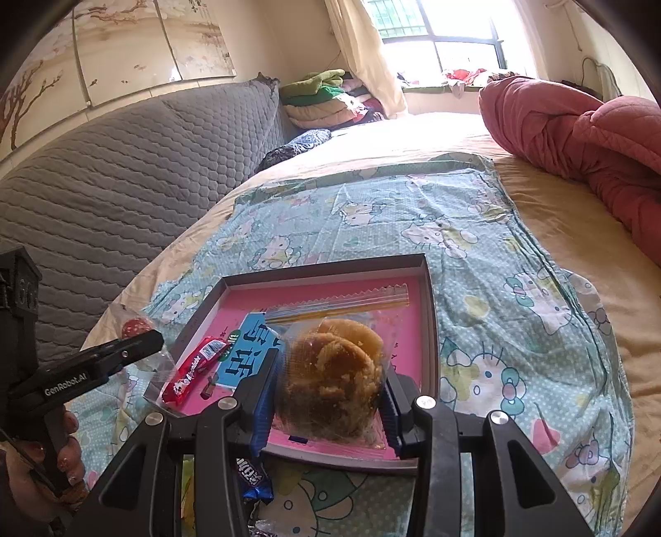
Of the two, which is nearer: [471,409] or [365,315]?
[471,409]

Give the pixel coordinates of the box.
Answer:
[429,313]

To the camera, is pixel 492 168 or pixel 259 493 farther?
pixel 492 168

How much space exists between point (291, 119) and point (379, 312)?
5.899 ft

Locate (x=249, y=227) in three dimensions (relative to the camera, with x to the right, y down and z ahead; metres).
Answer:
(-0.187, -0.147, 0.575)

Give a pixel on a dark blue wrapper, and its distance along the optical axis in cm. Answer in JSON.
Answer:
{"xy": [254, 481], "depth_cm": 14.3}

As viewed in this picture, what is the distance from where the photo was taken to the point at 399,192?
1.583 ft

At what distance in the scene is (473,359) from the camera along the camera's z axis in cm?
19.3

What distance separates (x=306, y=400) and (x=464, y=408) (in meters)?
0.142

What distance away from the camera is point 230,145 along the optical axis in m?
0.996

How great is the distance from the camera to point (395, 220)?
40.8cm

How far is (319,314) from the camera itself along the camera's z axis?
11.66 inches

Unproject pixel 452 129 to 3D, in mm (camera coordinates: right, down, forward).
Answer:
(529, -678, 821)

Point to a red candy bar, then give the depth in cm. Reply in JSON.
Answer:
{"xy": [193, 369], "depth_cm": 24.8}

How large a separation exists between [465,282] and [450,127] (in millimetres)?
992

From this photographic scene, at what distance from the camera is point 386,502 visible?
12.6 cm

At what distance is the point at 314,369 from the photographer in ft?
0.309

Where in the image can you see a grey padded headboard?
[103, 198]

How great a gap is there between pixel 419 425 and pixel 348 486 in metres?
0.124

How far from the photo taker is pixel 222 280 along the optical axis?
1.235ft

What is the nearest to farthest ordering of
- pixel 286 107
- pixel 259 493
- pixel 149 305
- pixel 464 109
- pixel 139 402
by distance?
pixel 259 493 < pixel 139 402 < pixel 149 305 < pixel 286 107 < pixel 464 109
